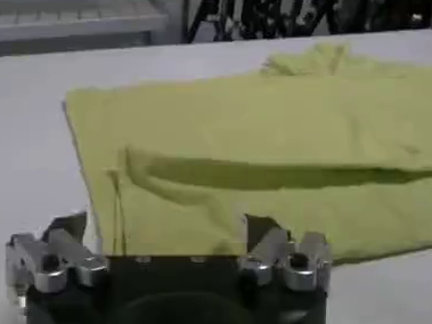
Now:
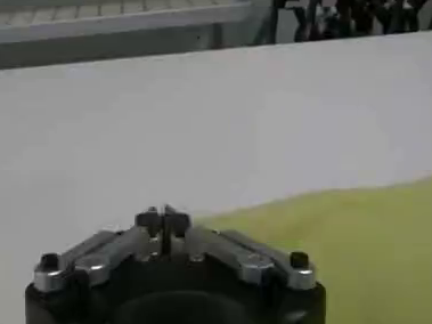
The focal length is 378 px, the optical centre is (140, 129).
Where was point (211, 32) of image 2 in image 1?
[144, 39]
